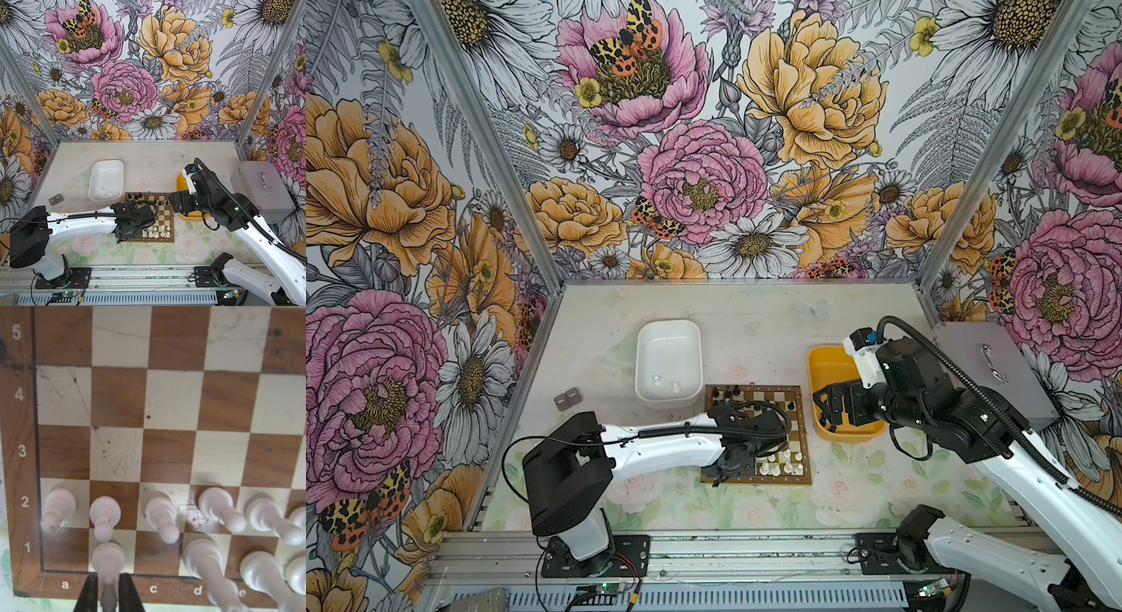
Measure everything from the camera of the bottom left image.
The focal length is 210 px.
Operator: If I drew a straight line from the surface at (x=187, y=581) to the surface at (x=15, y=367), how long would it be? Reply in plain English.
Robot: roughly 5.4 inches
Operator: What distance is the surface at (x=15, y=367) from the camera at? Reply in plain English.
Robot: The depth is 3.5 inches.
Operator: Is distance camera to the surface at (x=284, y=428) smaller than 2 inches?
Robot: No.
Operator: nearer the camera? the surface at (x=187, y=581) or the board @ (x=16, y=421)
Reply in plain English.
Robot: It looks like the board @ (x=16, y=421) is nearer.
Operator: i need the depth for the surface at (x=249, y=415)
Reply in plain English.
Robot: That's 4.5 inches.
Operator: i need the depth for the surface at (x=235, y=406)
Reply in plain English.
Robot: That's 4.4 inches.
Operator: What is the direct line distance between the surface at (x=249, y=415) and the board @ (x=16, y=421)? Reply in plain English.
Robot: Approximately 4.4 inches.
